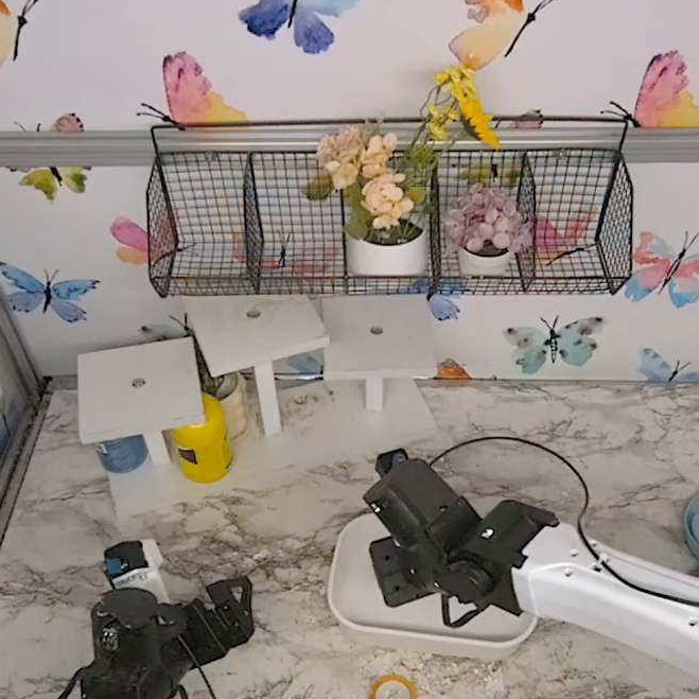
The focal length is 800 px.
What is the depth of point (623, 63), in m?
0.914
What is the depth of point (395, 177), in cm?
82.4
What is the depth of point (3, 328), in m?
1.154
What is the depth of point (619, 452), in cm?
115.5
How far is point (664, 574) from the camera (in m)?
0.553
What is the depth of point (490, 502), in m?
1.096
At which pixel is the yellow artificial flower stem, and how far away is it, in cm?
(455, 99), 83.3 cm
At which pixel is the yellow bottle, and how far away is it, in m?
(204, 454), 1.044 m
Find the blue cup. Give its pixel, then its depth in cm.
(128, 454), 107.8 cm
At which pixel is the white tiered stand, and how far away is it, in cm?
(153, 390), 101.5 cm
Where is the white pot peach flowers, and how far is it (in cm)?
(384, 189), 82.8 cm
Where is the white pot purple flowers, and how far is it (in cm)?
(485, 227), 88.7 cm
